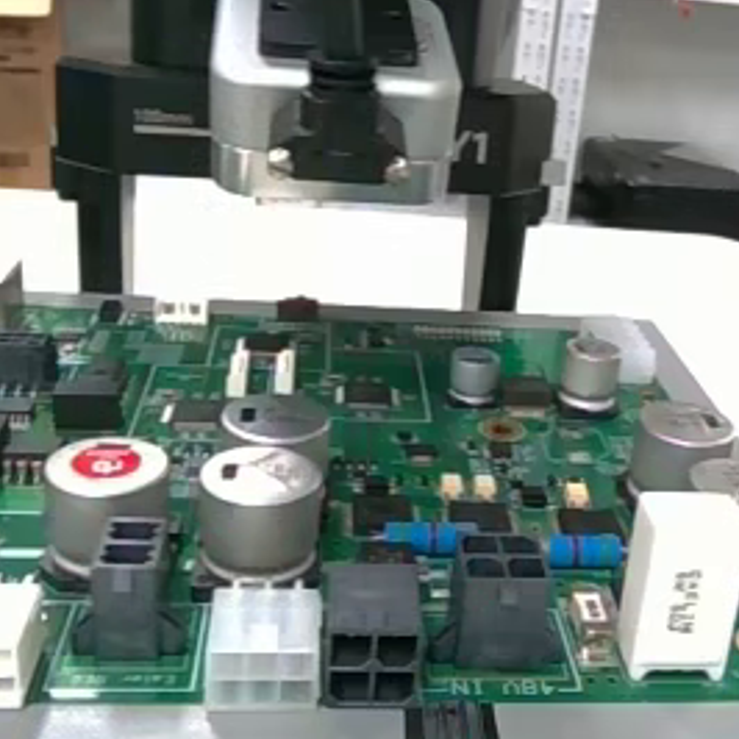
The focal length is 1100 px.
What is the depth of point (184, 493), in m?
0.194
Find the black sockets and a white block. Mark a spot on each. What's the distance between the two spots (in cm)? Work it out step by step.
Black sockets: pixel (376, 654), depth: about 14.5 cm
White block: pixel (682, 576), depth: about 15.3 cm
Gap in the image plane: about 4.3 cm
Depth gap = 15.3 - 14.5 = 0.8 cm
Straight-line distance = sqrt(gap in the image plane^2 + depth gap^2) = sqrt(4.3^2 + 0.8^2) = 4.4 cm
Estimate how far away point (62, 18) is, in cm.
233.0
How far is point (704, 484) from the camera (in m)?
0.180
